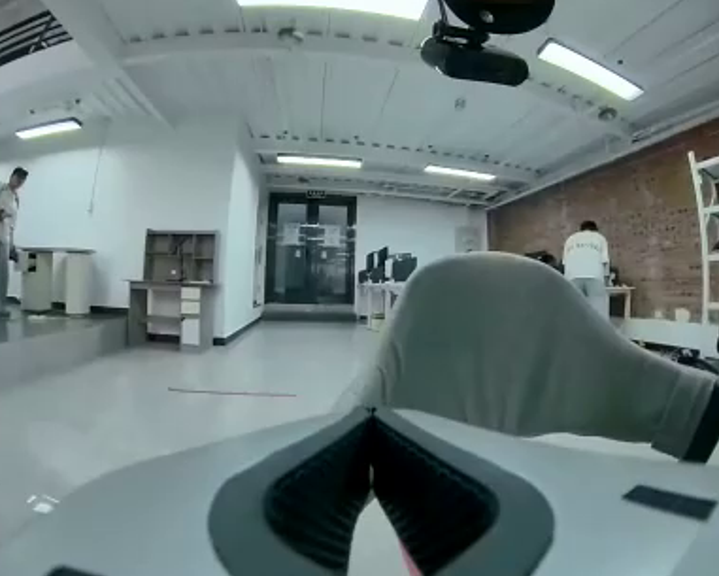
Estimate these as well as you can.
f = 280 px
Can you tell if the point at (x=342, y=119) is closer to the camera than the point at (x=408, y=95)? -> no
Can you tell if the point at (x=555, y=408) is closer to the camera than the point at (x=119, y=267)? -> yes
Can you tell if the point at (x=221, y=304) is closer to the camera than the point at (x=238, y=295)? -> yes
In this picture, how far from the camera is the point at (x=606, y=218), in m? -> 3.14
